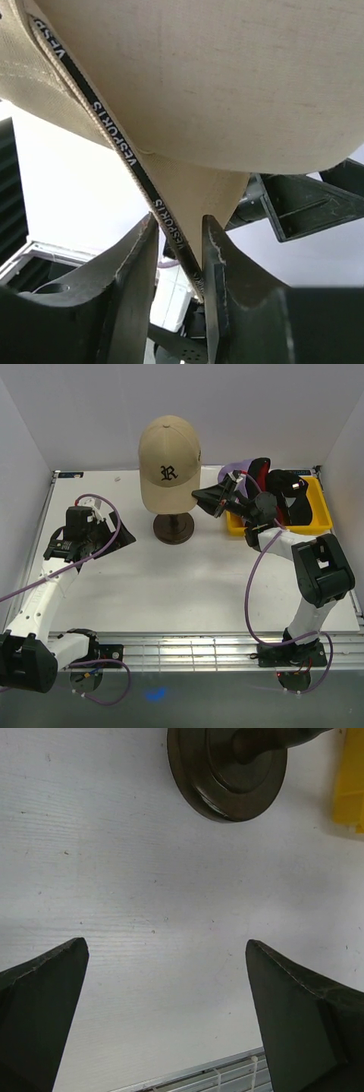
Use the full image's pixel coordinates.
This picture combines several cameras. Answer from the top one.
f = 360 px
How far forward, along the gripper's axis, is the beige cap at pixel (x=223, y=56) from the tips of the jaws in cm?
2.8 cm
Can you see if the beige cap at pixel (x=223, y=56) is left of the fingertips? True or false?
False
